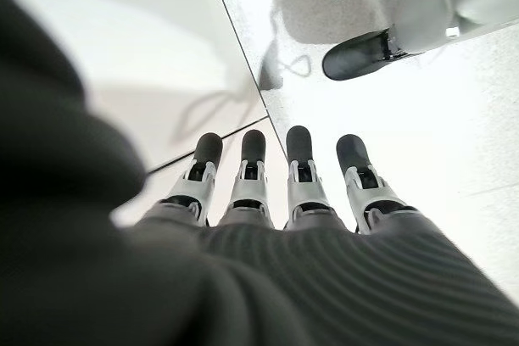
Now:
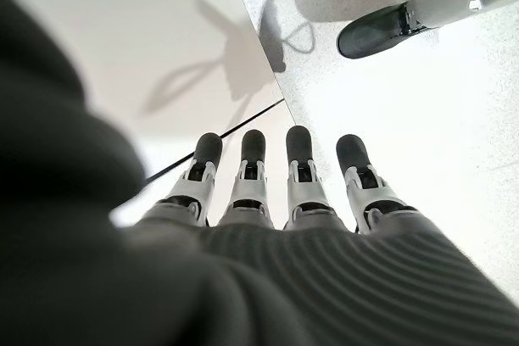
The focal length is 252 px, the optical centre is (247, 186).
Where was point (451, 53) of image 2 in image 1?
[432, 79]
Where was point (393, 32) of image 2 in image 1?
[376, 57]
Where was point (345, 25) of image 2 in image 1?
[330, 47]
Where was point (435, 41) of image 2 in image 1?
[417, 68]
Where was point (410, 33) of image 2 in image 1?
[391, 58]
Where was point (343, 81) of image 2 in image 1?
[327, 102]
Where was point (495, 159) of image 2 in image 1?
[476, 184]
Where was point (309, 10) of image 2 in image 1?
[295, 31]
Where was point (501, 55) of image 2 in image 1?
[481, 83]
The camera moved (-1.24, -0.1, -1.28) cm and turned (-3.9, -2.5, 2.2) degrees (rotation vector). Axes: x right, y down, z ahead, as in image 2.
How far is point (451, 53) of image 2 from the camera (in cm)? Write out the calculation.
In image 1: (432, 79)
Lens distortion: small
Without the rotation = (432, 79) rotated by (3.9, 2.5, -2.2) degrees = (451, 46)
Parallax in y = 46 − 53 = -7 px, too small to triangulate
Depth ≈ 35.8 cm
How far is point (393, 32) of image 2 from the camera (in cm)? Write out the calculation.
In image 1: (376, 57)
Lens distortion: small
Without the rotation = (376, 57) rotated by (3.9, 2.5, -2.2) degrees = (390, 26)
Parallax in y = 26 − 32 = -6 px, too small to triangulate
Depth ≈ 34.4 cm
